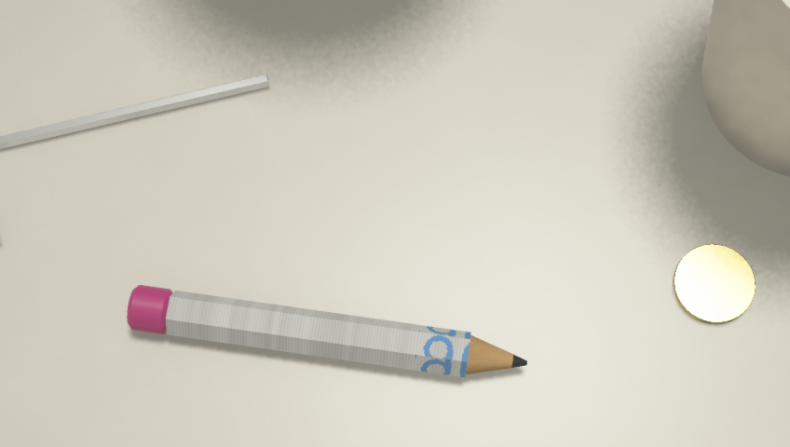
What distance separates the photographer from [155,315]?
331 millimetres

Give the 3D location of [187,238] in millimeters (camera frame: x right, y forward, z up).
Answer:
(-49, 346, -4)

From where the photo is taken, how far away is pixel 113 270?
34.4 centimetres

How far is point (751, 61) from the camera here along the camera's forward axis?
0.984ft

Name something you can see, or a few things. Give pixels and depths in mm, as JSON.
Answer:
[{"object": "pencil", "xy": [314, 332], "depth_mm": 329}]

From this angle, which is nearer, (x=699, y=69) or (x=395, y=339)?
(x=395, y=339)

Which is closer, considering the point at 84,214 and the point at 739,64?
the point at 739,64

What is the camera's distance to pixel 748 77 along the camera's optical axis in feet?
1.010

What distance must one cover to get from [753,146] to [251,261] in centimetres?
12.0

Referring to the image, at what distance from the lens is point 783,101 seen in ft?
0.993

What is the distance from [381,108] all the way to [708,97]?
0.257 ft

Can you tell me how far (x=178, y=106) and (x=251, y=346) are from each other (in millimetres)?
63

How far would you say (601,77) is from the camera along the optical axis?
0.357m

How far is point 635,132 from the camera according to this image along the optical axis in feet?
1.157

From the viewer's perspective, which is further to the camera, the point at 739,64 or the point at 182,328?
the point at 182,328

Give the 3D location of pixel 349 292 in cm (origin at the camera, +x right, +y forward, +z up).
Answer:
(-1.1, 34.2, -1.6)

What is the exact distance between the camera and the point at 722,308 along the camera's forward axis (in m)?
0.338

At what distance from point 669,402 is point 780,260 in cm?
4.4
